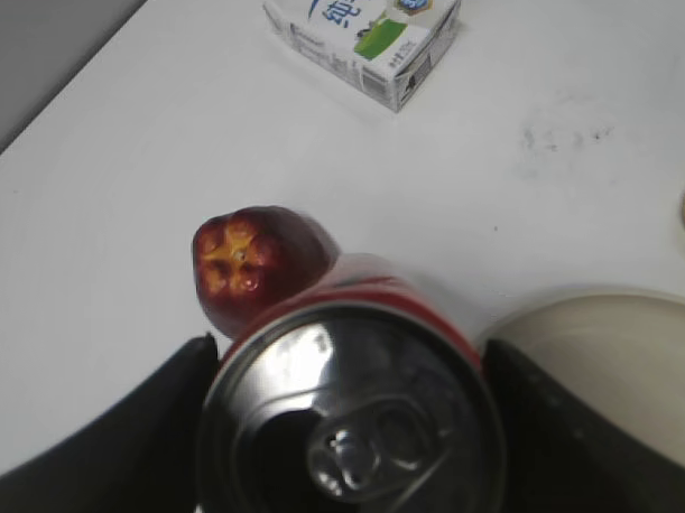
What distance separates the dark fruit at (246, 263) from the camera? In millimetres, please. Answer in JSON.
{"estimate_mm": 266}
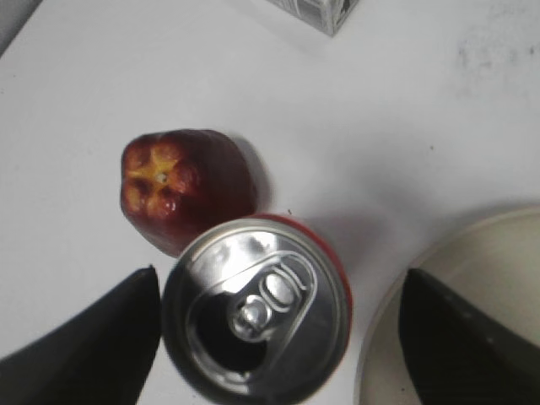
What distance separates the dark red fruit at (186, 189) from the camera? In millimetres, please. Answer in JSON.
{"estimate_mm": 190}
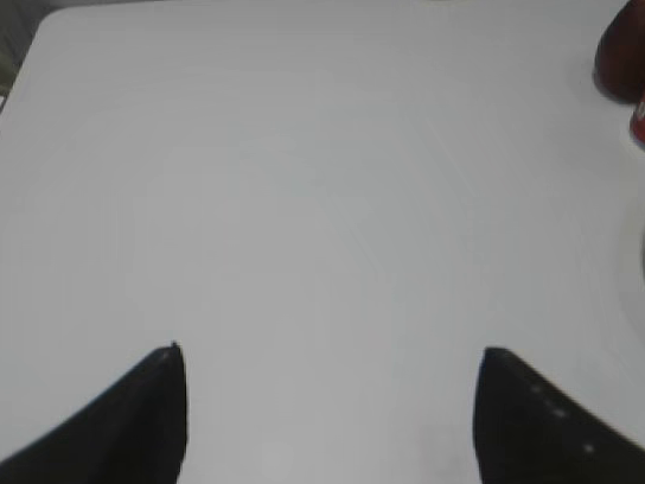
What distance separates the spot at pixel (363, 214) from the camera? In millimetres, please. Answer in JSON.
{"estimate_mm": 423}
